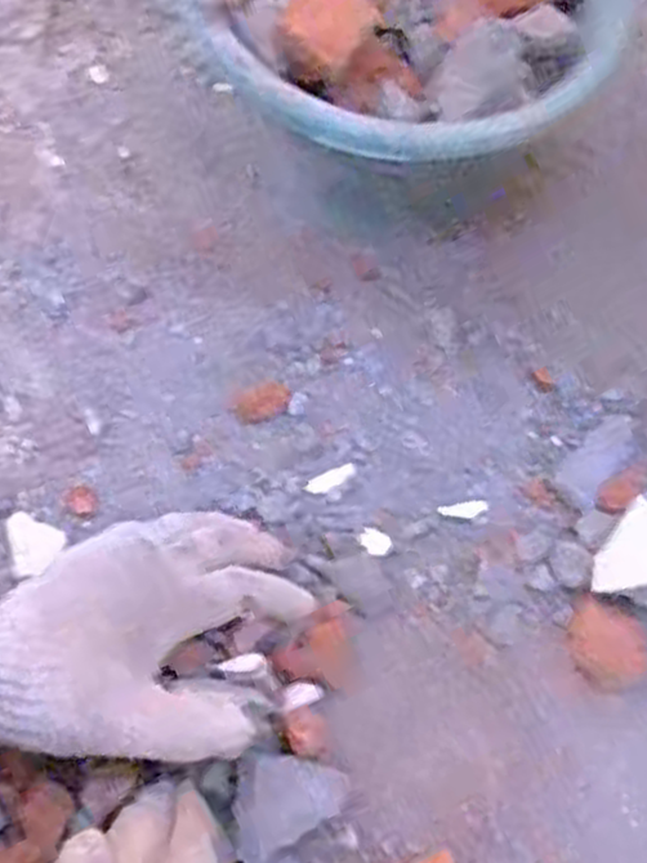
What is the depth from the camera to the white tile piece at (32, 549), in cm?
58.0
